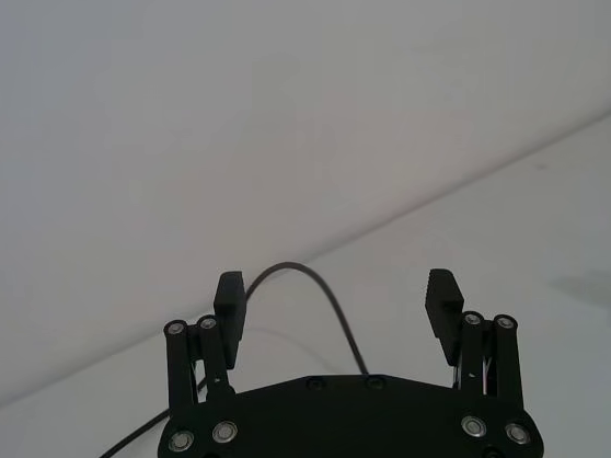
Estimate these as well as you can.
### How far does the point at (291, 365) lie from the point of view of this shot (centimeters)?
about 36.8 cm

### the point at (423, 239) vs the point at (526, 449), which is further away
the point at (423, 239)

### Compute the depth of the point at (15, 169) in camera coordinates. Answer in centimeters.
about 31.2 cm

### Where along the depth axis is the point at (233, 61), counting from the camera (centimeters)?
about 33.3 cm

